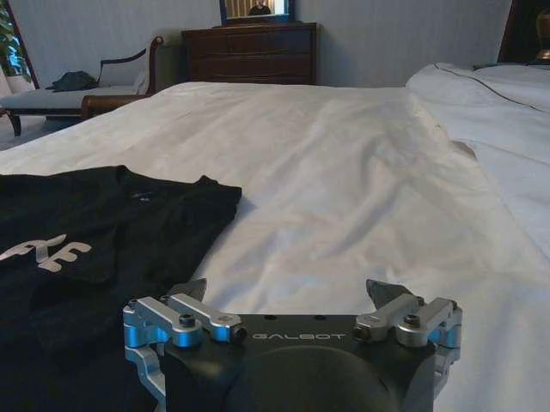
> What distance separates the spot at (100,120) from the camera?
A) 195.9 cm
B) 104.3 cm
B) 104.3 cm
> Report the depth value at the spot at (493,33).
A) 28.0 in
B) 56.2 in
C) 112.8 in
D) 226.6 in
C) 112.8 in
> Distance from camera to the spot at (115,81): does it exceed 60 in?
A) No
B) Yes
B) Yes
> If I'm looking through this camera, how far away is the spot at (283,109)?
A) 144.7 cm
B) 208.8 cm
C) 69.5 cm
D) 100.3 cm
D) 100.3 cm
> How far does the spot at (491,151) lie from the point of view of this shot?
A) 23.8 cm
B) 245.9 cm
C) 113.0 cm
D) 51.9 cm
D) 51.9 cm
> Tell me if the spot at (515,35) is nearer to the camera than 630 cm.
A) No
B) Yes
B) Yes
